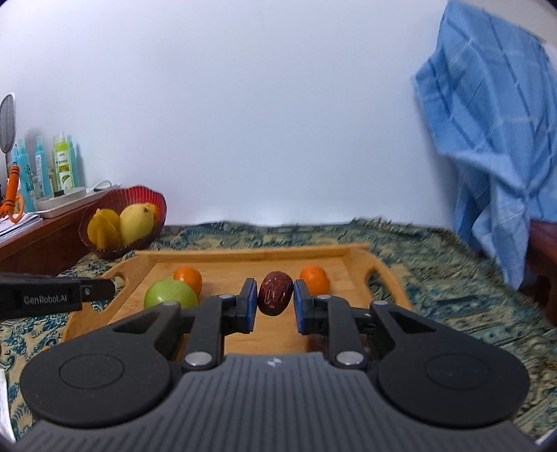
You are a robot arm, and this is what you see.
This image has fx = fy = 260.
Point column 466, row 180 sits 544 mm from the camera.
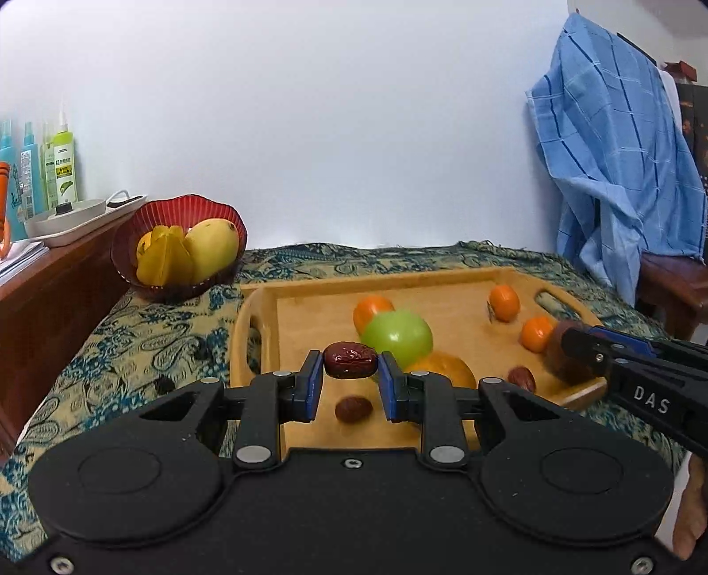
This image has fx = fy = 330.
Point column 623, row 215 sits 511 mm from the camera.
